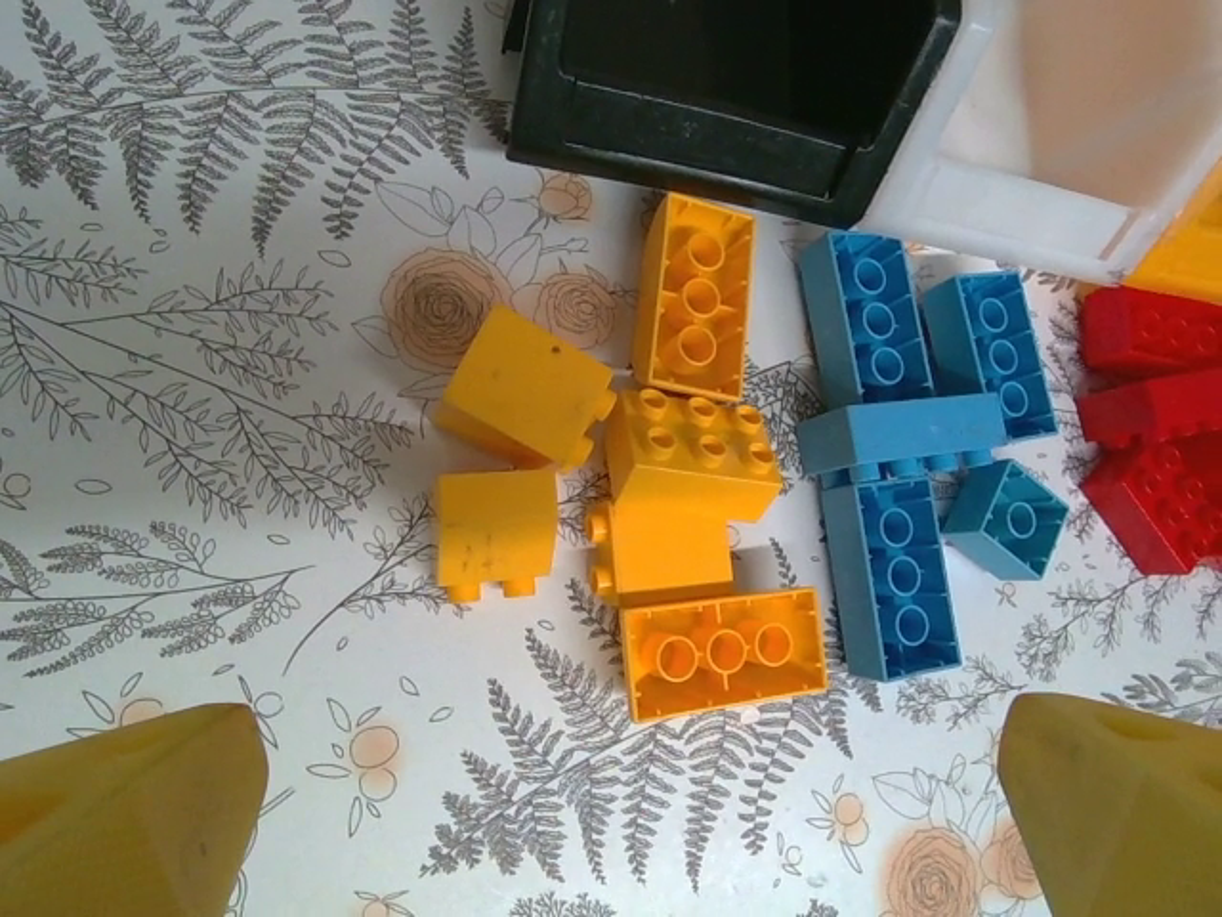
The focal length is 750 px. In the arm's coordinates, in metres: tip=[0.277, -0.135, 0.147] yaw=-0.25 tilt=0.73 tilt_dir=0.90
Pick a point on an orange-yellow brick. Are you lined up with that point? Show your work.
Orange-yellow brick: at (711, 654)
Where the gripper would land, going straight down: (475, 665)
Error right in the picture ≈ 0.069 m
Error up in the picture ≈ 0.002 m
Picture right, in the arm's axes = (cos(yaw), sin(yaw)) = (cos(-0.25), sin(-0.25)) = (0.969, -0.247)
Picture up, in the arm's axes = (-sin(yaw), cos(yaw)) = (0.247, 0.969)
Move = error right * picture right + error up * picture up = 0.069 * (0.969, -0.247) + 0.002 * (0.247, 0.969) = (0.067, -0.015) m
New position = tip + move = (0.277, -0.135) + (0.067, -0.015) = (0.344, -0.150) m
Distance to move = sqrt(0.067^2 + (-0.015)^2) = 0.069 m
Lined up (within 0.02 m)? 0.069 >= 0.02, so no
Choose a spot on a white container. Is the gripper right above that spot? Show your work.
White container: at (1062, 138)
Where the gripper would land, going straight down: (475, 665)
Error right in the picture ≈ 0.241 m
Error up in the picture ≈ 0.211 m
Picture right, in the arm's axes = (cos(yaw), sin(yaw)) = (cos(-0.25), sin(-0.25)) = (0.969, -0.247)
Picture up, in the arm's axes = (-sin(yaw), cos(yaw)) = (0.247, 0.969)
Move = error right * picture right + error up * picture up = 0.241 * (0.969, -0.247) + 0.211 * (0.247, 0.969) = (0.286, 0.145) m
New position = tip + move = (0.277, -0.135) + (0.286, 0.145) = (0.563, 0.010) m
Distance to move = sqrt(0.286^2 + 0.145^2) = 0.321 m
Lined up (within 0.02 m)? 0.321 >= 0.02, so no
